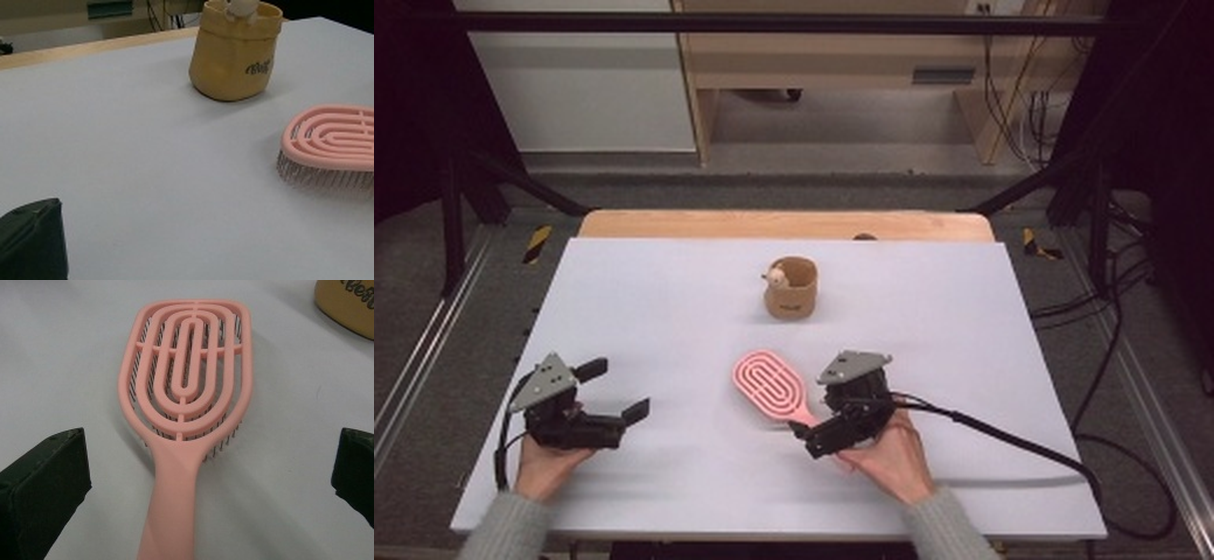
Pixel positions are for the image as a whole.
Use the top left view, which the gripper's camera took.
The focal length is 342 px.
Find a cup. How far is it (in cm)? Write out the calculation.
Position in the image: (235, 51)
Endpoints: (195, 41), (271, 58)
Size in the image = sqrt((271 - 195)^2 + (58 - 41)^2) = 78 px
Physical size ≈ 7.5 cm
Distance from the camera = focal length * physical size / size in the image = 342 * 7.5 / 78 = 32.9 cm
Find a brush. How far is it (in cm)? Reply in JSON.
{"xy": [362, 142], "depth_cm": 23.6}
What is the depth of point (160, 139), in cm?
27.5
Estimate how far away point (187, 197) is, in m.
0.224
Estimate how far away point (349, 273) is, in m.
0.189
